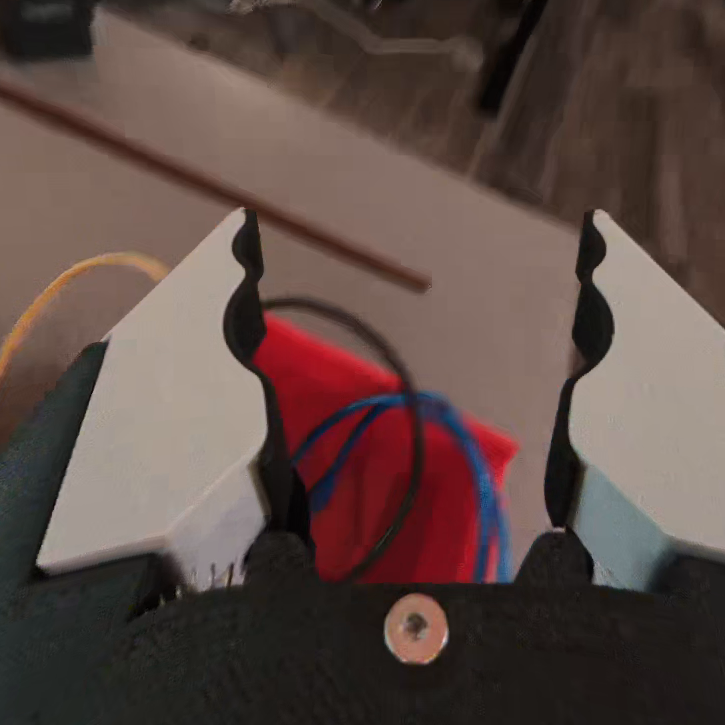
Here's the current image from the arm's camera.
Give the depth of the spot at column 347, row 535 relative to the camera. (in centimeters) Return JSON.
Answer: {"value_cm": 38.7}
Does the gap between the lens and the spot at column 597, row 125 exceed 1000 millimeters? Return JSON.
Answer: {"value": true}
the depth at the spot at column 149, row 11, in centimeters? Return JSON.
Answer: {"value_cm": 156.1}
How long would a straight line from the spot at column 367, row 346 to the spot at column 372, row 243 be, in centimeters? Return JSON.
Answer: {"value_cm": 11.2}
